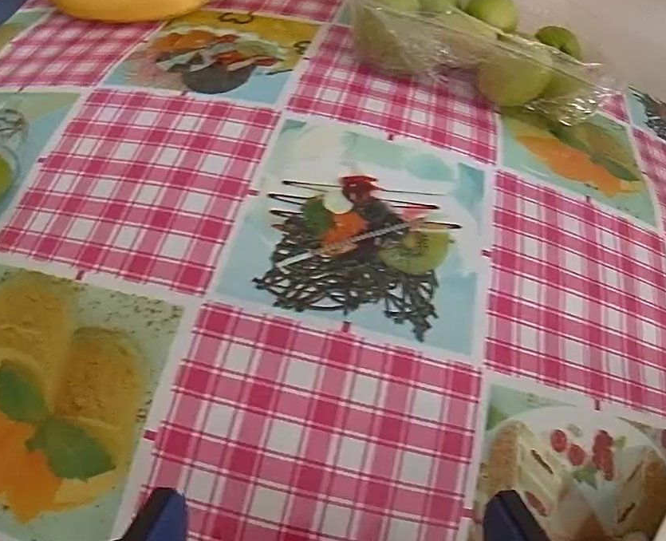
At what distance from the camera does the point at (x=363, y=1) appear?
The depth is 0.25 m.
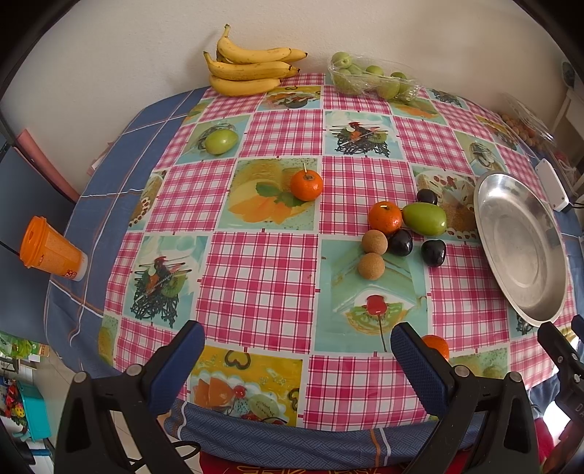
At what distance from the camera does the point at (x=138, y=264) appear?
The depth is 0.24 m.
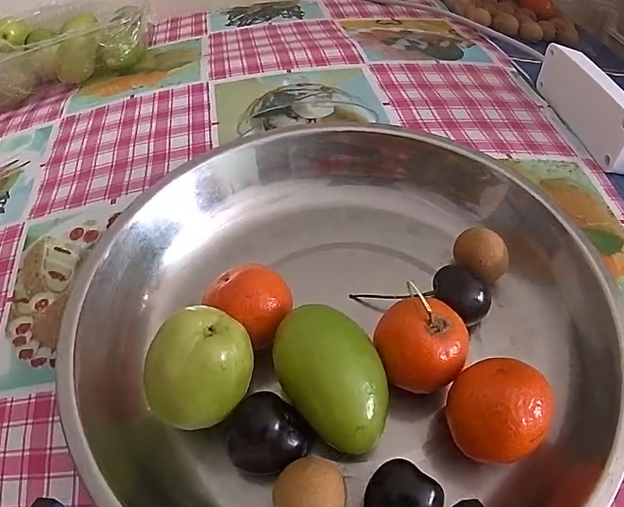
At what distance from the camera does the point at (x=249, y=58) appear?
The depth is 0.37 m.
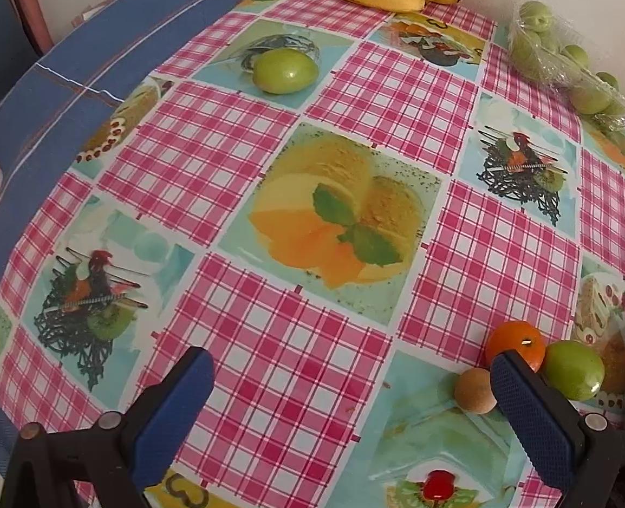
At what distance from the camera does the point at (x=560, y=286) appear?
The depth is 0.19 m.
